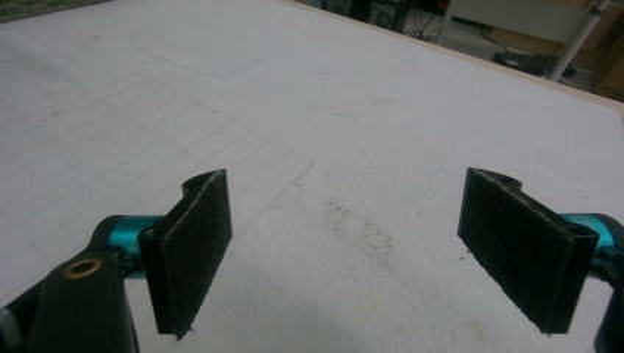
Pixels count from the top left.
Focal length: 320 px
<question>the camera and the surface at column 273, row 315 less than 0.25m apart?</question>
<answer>Yep.</answer>
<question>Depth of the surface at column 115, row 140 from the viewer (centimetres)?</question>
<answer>22.5cm, roughly.</answer>
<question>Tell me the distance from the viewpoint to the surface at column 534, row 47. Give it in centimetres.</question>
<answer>Maybe 205.3cm.</answer>
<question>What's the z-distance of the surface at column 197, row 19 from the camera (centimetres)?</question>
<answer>Maybe 39.7cm.</answer>
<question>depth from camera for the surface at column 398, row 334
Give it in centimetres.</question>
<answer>Approximately 14.7cm.</answer>
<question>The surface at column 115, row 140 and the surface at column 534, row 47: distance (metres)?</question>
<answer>That's roughly 2.549m.</answer>
